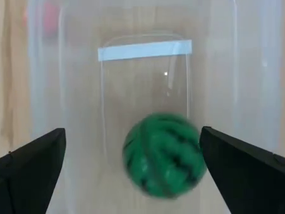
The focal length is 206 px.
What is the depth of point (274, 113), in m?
0.172
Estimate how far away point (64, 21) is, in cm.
19.2
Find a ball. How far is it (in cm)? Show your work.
Location: (163, 154)
Endpoints: (142, 120), (186, 191)
Size in the image = √((186 - 142)² + (191 - 120)²) = 84 px
Actual size ≈ 5.8 cm
Depth = focal length × actual size / size in the image = 206 × 5.8 / 84 = 14.2 cm
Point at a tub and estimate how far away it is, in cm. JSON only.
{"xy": [67, 61], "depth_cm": 19.5}
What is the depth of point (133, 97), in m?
0.189
